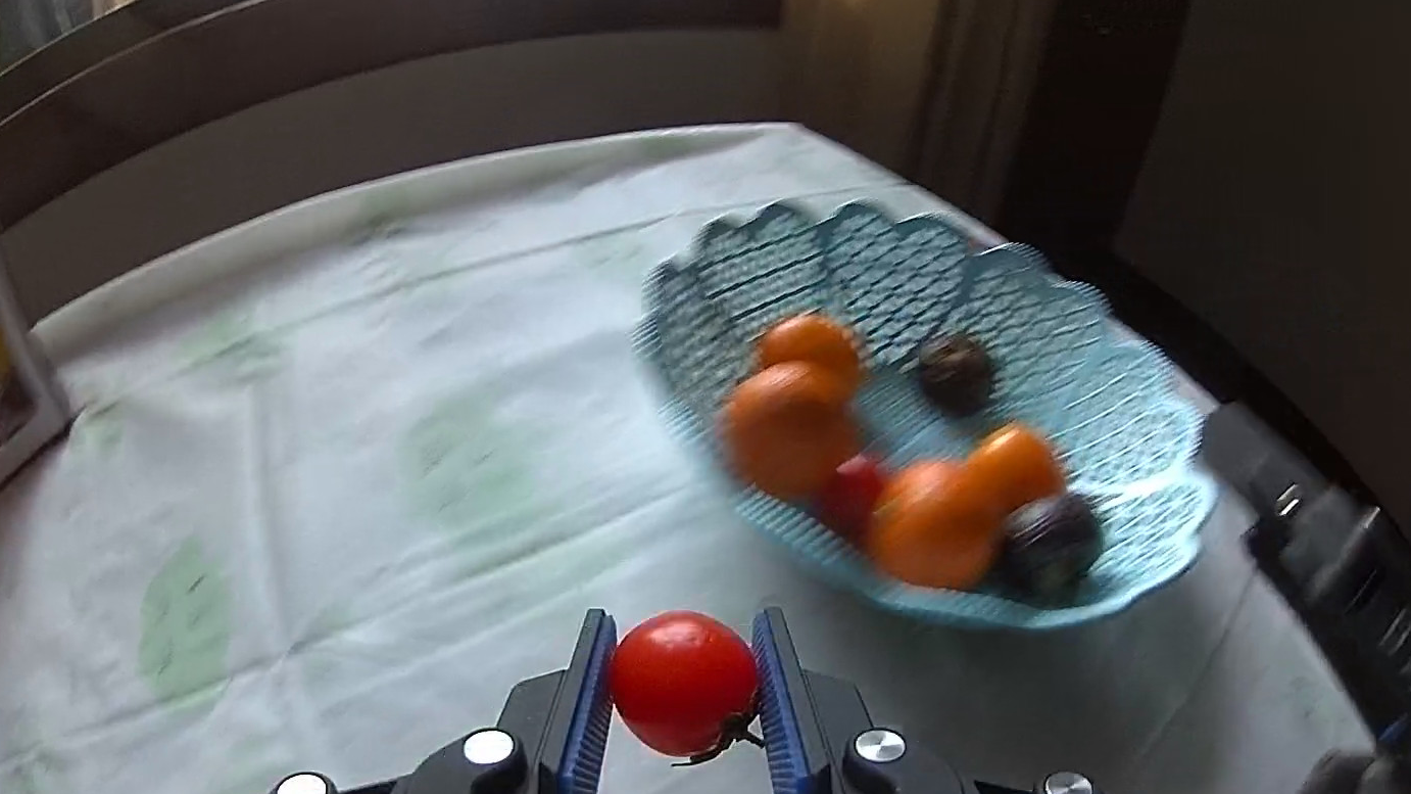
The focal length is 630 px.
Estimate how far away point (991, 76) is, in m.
0.742
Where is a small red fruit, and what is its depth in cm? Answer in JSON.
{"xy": [852, 488], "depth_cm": 18.9}
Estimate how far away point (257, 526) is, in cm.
19.3
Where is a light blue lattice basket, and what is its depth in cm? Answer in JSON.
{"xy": [1079, 325], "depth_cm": 24.2}
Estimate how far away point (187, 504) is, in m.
0.195
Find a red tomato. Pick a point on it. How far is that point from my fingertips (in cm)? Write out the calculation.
Where the fingertips would meet: at (682, 632), depth ~ 13.1 cm
Red tomato: at (683, 680), depth ~ 9.9 cm
Forward = object depth - fingertip depth = 9.9 - 13.1 = -3.2 cm
Right of the fingertips ~ 0.0 cm
Down from the fingertips ~ 0.0 cm
Total distance = sqrt(forward**2 + right**2 + down**2) = sqrt((-3.2)**2 + 0.0**2 + 0.0**2) = 3.2 cm
